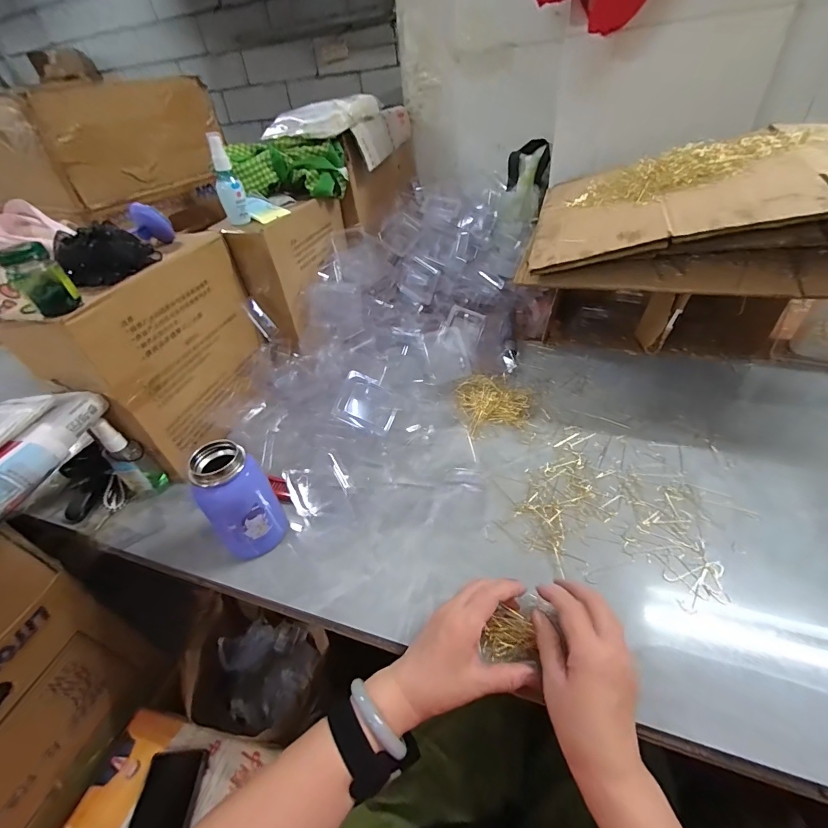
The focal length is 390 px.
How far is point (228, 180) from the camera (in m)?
0.580
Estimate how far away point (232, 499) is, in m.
0.421
